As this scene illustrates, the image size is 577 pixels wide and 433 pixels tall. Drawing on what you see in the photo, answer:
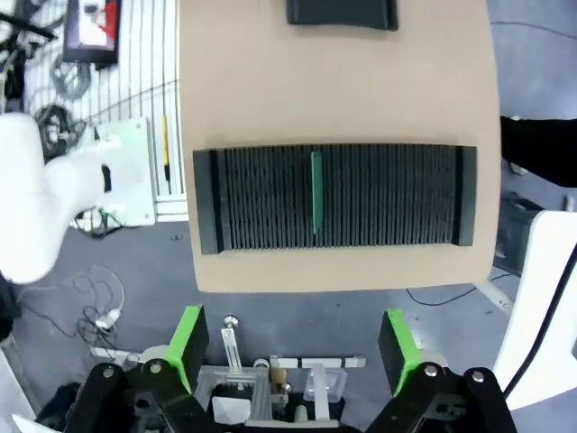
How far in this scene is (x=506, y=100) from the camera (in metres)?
1.27

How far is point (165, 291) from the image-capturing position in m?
1.62

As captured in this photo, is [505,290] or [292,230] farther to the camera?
[505,290]

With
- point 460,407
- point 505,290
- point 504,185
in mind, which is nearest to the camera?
point 460,407

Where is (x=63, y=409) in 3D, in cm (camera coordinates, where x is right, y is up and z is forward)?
(-164.5, -135.3, 167.8)

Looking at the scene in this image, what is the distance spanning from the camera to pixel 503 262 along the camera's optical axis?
116.6 cm

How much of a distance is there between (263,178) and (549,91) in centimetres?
177.7

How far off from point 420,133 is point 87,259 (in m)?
1.81

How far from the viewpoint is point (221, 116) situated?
52.6 centimetres

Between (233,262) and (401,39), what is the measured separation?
51.2cm

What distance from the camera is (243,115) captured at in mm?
525

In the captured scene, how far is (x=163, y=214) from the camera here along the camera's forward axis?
713mm

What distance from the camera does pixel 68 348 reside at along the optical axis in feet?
5.86

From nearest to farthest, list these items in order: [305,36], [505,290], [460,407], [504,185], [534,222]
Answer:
[460,407], [305,36], [534,222], [504,185], [505,290]

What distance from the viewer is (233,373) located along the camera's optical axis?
5.224ft

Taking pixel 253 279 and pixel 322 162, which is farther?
pixel 253 279

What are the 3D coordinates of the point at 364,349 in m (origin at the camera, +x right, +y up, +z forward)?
(0.434, -0.687, 1.670)

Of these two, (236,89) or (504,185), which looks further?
(504,185)

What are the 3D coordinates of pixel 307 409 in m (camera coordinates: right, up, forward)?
(0.128, -1.114, 1.734)

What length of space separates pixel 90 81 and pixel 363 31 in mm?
638

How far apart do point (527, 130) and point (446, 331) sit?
1191 mm

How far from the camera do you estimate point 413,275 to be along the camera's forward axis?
0.59m

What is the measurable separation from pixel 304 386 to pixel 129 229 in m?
1.33
